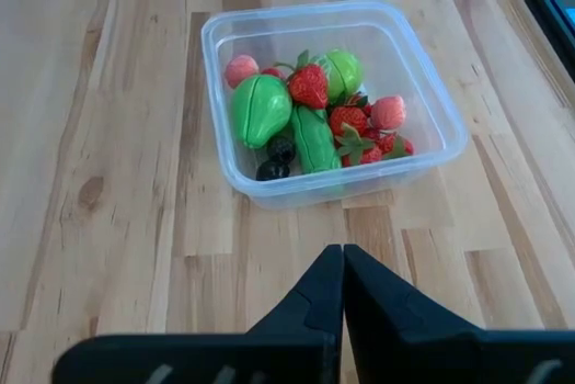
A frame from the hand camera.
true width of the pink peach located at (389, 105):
1.1 inches
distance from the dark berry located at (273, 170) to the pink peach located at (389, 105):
4.3 inches
